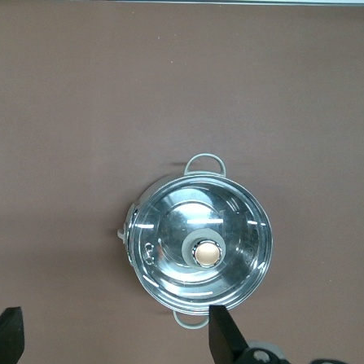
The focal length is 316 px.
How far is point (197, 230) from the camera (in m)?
0.51
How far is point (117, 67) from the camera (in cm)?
63.9
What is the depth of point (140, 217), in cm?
55.8
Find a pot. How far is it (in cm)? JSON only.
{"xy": [201, 244], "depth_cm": 48.6}
